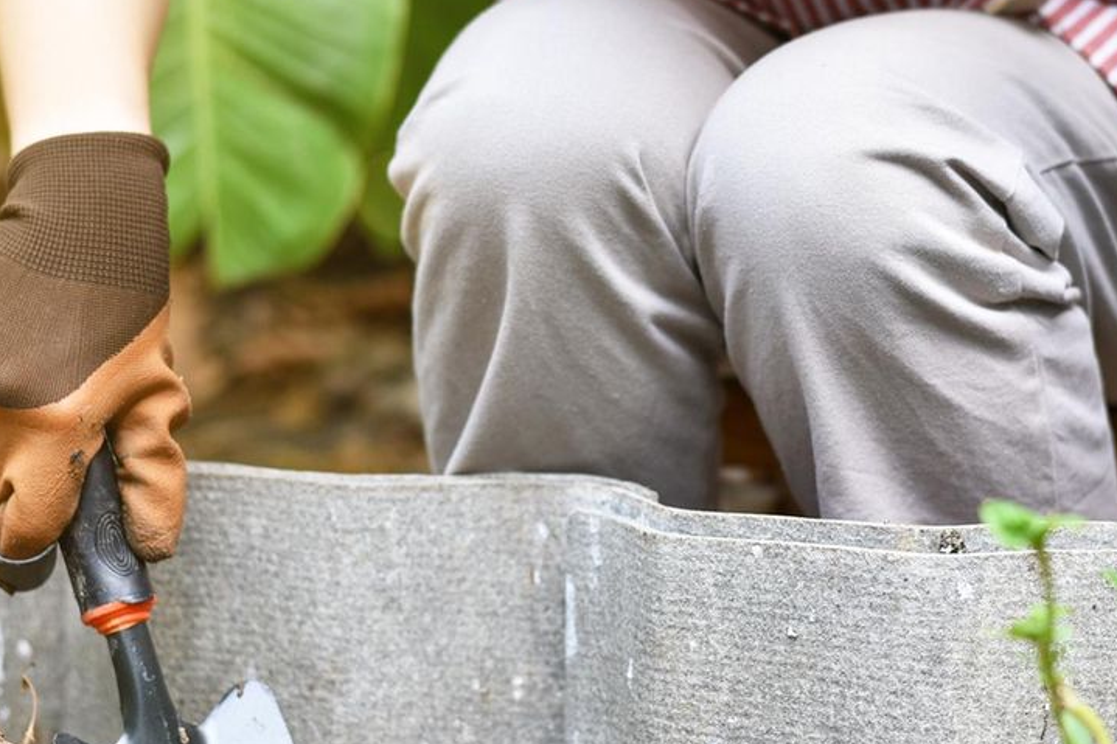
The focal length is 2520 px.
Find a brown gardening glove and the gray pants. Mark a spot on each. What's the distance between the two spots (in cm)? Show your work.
Brown gardening glove: pixel (61, 344), depth: about 105.8 cm
Gray pants: pixel (780, 252), depth: about 108.4 cm
Offset across the image: about 30.7 cm
Depth offset = 108.4 - 105.8 = 2.6 cm
Total distance = sqrt(offset across the image^2 + depth offset^2) = sqrt(30.7^2 + 2.6^2) = 30.8 cm
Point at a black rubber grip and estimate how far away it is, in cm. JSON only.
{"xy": [103, 542], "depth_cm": 108.7}
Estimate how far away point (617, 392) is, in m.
1.15
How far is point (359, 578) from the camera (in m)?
1.14
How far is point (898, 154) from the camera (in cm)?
108.0
